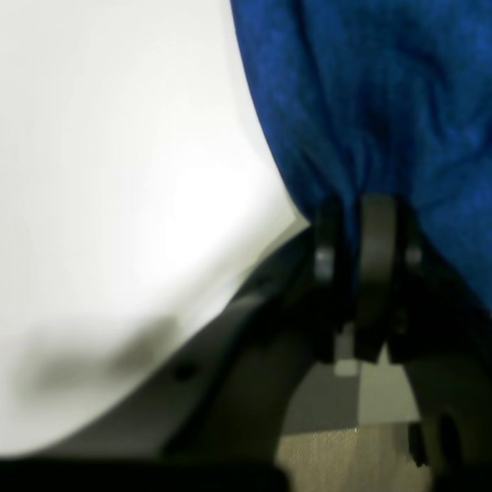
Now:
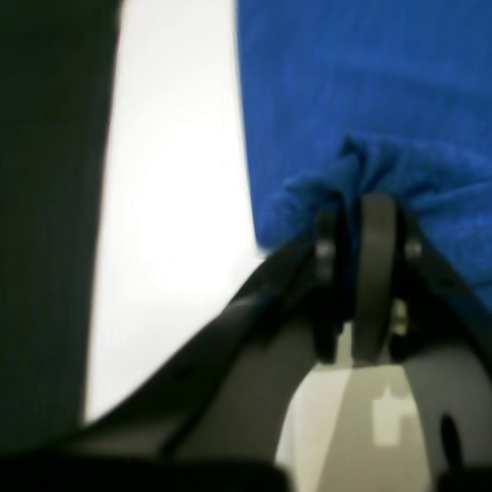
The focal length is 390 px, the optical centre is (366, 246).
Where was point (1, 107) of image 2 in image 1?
out of view
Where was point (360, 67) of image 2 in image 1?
out of view
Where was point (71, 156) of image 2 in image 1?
out of view
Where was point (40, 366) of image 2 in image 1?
out of view
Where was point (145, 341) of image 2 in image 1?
out of view
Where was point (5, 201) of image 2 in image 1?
out of view
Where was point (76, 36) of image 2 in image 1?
out of view
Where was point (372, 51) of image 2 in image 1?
out of view
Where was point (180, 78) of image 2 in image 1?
out of view
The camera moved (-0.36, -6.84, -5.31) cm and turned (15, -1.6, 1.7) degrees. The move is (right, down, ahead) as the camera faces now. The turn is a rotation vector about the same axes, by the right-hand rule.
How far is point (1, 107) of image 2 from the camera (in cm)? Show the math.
Same point in image 1: out of view, so can't triangulate
Estimated depth ≈ 17.9 cm
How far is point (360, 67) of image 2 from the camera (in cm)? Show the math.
Same point in image 1: out of view, so can't triangulate
Estimated depth ≈ 18.1 cm
